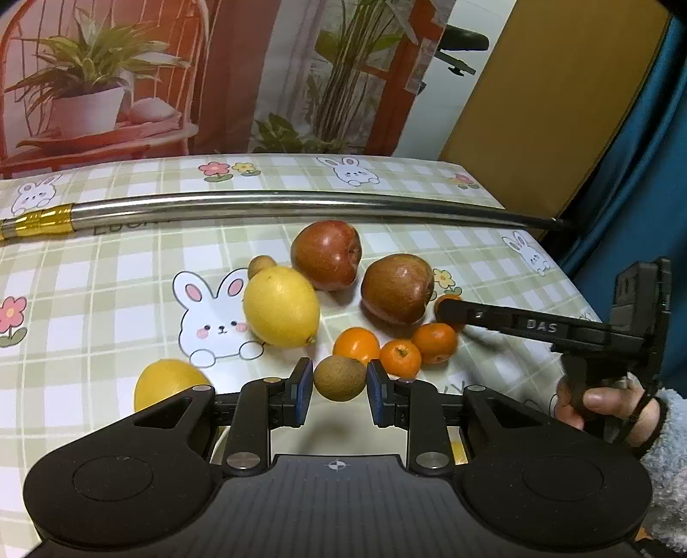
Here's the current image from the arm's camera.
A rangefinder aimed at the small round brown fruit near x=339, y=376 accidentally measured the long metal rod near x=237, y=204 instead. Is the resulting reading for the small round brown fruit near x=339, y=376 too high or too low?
too high
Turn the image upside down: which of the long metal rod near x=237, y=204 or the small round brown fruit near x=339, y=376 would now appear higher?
the small round brown fruit
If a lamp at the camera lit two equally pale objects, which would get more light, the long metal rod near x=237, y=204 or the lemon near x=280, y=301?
the lemon
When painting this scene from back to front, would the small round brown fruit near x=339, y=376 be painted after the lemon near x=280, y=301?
yes
